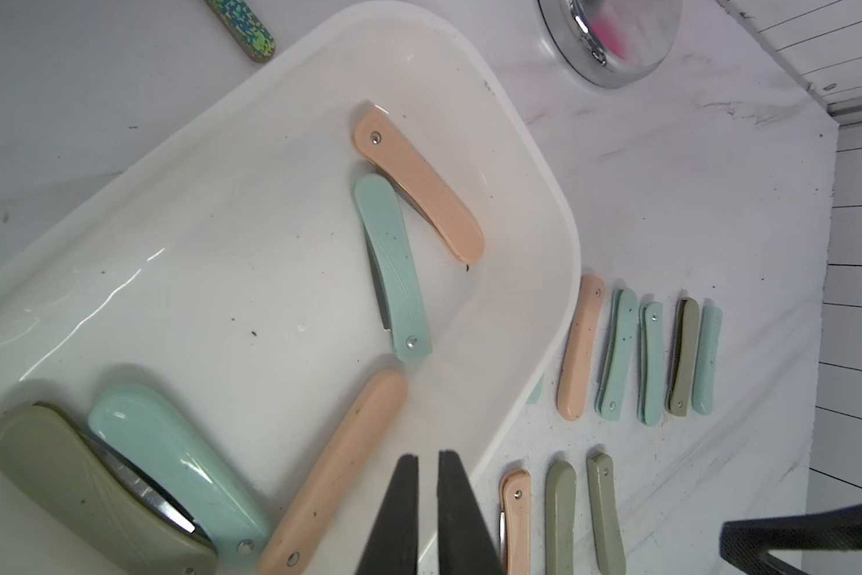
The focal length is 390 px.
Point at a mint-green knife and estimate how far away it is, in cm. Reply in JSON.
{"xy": [137, 424], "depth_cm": 14.9}
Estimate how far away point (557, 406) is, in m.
0.28
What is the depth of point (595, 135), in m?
0.30
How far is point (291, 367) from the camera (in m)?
0.19
